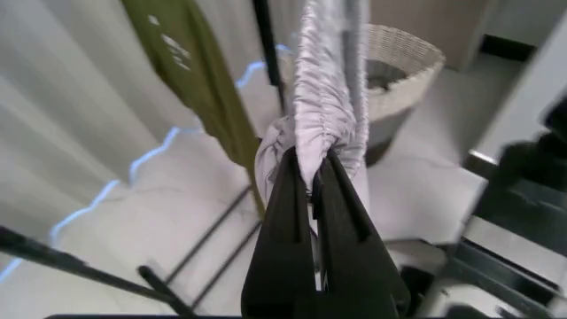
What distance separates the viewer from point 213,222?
117.8 centimetres

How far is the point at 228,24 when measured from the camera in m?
1.422

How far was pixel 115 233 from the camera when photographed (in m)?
1.225

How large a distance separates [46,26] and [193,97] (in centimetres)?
61.8

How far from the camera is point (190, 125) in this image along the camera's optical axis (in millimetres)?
1495

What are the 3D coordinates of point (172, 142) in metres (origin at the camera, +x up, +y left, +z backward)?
(0.102, 0.563, -1.494)

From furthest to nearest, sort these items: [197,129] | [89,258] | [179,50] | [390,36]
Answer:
1. [197,129]
2. [89,258]
3. [390,36]
4. [179,50]

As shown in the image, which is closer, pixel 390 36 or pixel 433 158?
pixel 390 36

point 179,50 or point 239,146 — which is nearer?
point 179,50

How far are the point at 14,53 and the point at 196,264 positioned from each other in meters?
0.899

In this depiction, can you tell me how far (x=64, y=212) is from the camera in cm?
125.8

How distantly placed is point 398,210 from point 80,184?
1.333 m

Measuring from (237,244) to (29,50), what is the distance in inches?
36.80

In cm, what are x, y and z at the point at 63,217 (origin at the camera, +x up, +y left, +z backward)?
(-24.7, 96.7, -127.0)

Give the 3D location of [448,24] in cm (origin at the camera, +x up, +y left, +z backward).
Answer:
(65.7, -79.9, -135.8)

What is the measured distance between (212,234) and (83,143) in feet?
2.104

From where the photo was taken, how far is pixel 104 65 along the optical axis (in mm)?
1078

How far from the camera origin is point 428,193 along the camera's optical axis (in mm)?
1116

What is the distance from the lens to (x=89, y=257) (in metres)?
1.180

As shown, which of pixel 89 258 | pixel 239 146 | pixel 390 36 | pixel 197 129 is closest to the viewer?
pixel 239 146

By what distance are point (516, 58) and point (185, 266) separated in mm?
1825

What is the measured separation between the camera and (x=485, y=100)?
1.331 meters

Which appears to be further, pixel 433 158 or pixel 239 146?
pixel 433 158
